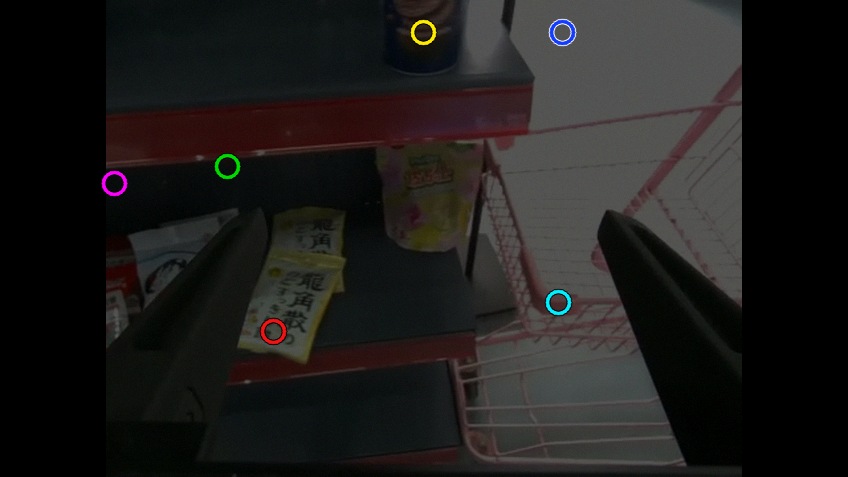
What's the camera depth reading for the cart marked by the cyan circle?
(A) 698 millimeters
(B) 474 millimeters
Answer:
B
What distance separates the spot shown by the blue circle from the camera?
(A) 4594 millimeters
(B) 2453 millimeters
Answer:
B
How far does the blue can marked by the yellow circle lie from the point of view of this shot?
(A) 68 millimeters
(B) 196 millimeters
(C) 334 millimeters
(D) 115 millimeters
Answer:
C
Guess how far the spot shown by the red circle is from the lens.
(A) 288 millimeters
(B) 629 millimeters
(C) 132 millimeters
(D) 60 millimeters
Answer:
B
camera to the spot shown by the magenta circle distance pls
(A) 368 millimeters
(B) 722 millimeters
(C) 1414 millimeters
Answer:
B
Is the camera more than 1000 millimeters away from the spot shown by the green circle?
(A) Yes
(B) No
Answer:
B
